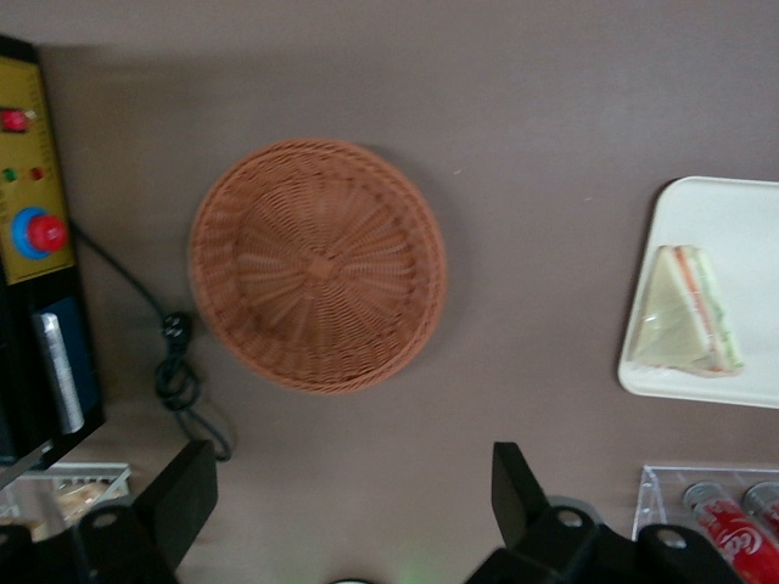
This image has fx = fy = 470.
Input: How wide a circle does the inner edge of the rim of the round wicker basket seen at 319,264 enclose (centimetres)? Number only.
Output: 27.4
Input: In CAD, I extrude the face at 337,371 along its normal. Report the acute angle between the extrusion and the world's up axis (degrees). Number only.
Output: 54
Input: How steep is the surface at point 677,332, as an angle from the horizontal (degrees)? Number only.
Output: 88
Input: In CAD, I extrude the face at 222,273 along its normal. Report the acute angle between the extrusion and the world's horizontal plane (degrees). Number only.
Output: 37
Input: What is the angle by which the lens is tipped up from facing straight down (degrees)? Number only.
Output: 17
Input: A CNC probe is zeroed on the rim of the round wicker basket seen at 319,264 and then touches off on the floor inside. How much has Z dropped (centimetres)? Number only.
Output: 4.6
